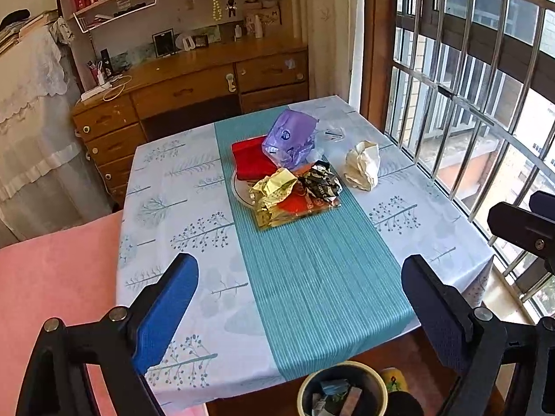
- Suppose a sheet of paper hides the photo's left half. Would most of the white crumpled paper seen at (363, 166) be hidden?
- no
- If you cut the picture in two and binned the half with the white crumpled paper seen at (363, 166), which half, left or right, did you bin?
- right
